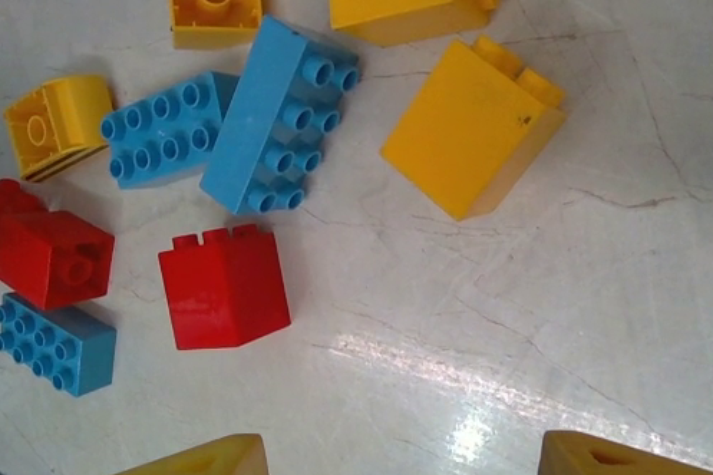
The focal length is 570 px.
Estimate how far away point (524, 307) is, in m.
0.184
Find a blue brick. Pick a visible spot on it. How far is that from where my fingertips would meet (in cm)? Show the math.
Where the fingertips would meet: at (401, 464), depth ≈ 9.3 cm
Blue brick: at (161, 135), depth ≈ 22.0 cm
Ahead = object depth - fingertip depth = 22.0 - 9.3 = 12.7 cm
Right of the fingertips ≈ -9.2 cm
Down from the fingertips ≈ -8.1 cm
Straight-line distance = √(ahead² + right² + down²) = √(12.7² + (-9.2)² + (-8.1)²) = 17.7 cm
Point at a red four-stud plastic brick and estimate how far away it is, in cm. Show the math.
Position in the image: (224, 281)
Opposite edges: (166, 299), (282, 276)
Size in pixels = √((282 - 166)² + (299 - 276)²) = 118 px
True size ≈ 4.4 cm
Distance from the camera = focal length · true size / size in pixels = 570 · 4.4 / 118 = 21.3 cm
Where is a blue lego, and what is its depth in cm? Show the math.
Position in the image: (281, 114)
Opposite edges: (239, 214), (316, 38)
Size in pixels = √((316 - 239)² + (214 - 38)²) = 192 px
True size ≈ 6.4 cm
Distance from the camera = focal length · true size / size in pixels = 570 · 6.4 / 192 = 19.0 cm
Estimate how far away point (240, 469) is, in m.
0.079
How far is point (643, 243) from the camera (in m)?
0.164
